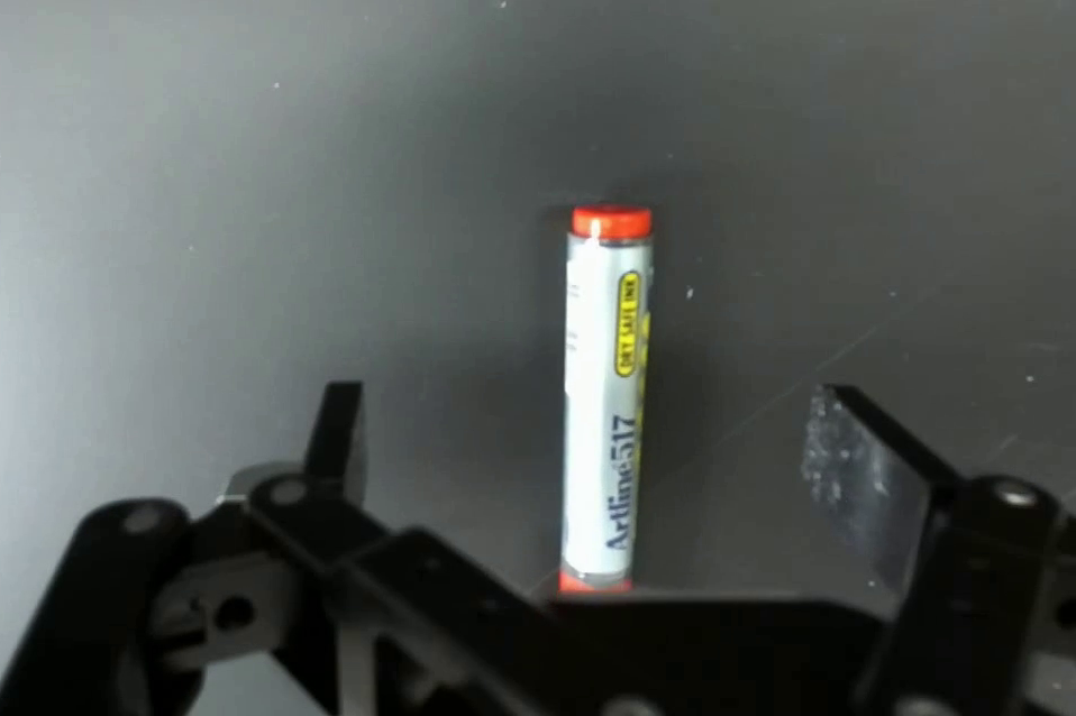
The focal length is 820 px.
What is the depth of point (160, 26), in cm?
19.0
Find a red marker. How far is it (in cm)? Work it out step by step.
Position in the image: (607, 402)
Opposite edges: (563, 397), (643, 401)
Size in the image = √((643 − 563)² + (401 − 397)²) = 80 px
Real size ≈ 1.8 cm
Depth = focal length × real size ÷ size in the image = 820 × 1.8 ÷ 80 = 18.4 cm
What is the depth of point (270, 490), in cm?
11.4
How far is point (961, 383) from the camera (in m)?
0.203
